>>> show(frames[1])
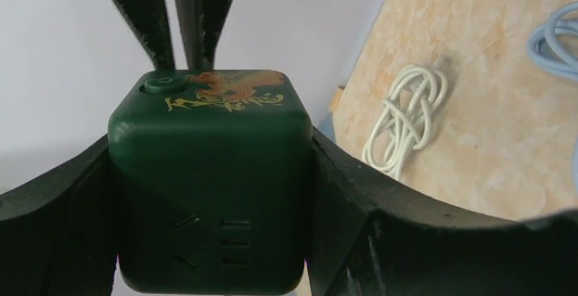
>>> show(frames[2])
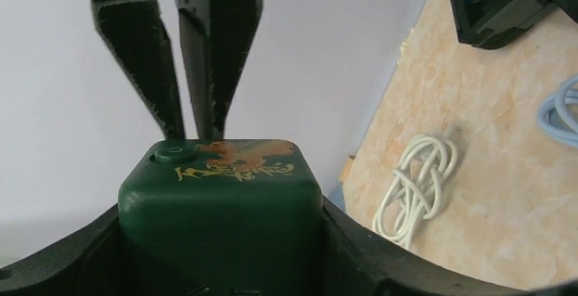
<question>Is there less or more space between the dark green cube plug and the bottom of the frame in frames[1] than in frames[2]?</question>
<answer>more</answer>
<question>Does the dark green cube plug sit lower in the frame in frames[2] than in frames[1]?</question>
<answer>yes</answer>
